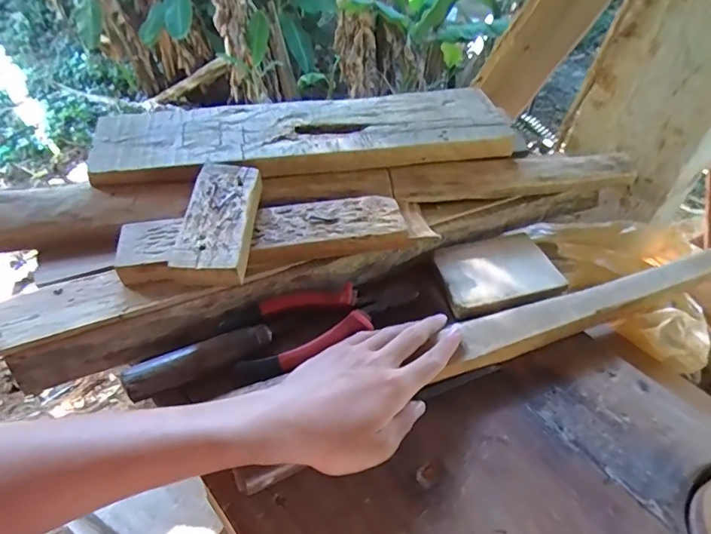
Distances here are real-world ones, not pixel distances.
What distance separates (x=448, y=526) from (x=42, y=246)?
43.7 cm

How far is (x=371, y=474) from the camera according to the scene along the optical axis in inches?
14.40

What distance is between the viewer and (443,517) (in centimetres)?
34.9

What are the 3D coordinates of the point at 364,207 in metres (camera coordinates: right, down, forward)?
(0.009, -0.061, 0.489)

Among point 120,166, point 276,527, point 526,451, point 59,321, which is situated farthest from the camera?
point 120,166

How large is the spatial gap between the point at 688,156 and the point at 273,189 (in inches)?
18.74

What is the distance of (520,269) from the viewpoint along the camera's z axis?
19.77 inches

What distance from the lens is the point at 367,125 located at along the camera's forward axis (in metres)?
0.540

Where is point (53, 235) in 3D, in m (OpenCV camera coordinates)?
(-0.292, -0.030, 0.463)

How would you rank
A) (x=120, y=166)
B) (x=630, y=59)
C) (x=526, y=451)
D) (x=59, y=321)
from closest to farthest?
1. (x=526, y=451)
2. (x=59, y=321)
3. (x=120, y=166)
4. (x=630, y=59)

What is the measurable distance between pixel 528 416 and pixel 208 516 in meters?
0.816

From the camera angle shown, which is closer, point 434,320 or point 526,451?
point 526,451

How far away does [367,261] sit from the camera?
0.489 m

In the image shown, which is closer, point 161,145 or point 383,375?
point 383,375

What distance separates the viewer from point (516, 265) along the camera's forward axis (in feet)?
1.657

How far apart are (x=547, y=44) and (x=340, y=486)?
2.332 ft

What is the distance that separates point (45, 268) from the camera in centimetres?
45.5

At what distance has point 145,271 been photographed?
0.437m

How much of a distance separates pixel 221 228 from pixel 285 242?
61mm

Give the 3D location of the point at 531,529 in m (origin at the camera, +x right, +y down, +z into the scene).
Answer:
(0.125, 0.187, 0.341)

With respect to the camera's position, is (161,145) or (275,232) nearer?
(275,232)

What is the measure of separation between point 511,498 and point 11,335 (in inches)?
16.79

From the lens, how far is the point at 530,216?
0.552 m
